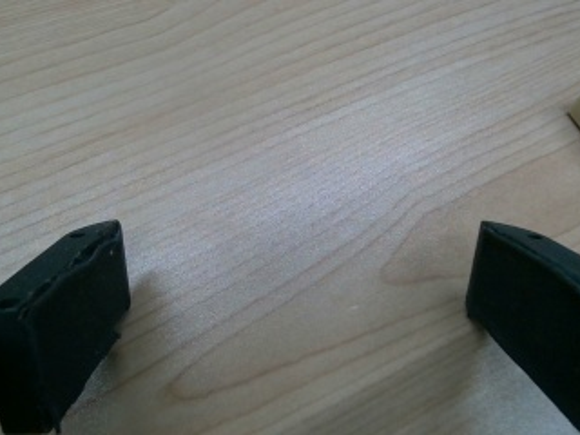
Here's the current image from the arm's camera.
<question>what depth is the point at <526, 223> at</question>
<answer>11.5 centimeters</answer>
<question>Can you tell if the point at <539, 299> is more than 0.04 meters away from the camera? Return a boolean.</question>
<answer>true</answer>
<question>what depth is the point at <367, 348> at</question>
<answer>9.6 centimeters</answer>
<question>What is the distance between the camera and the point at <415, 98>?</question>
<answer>13.5 centimeters</answer>
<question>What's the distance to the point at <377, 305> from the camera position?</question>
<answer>10.1 centimeters</answer>
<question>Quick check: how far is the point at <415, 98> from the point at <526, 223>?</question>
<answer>5.2 centimeters</answer>
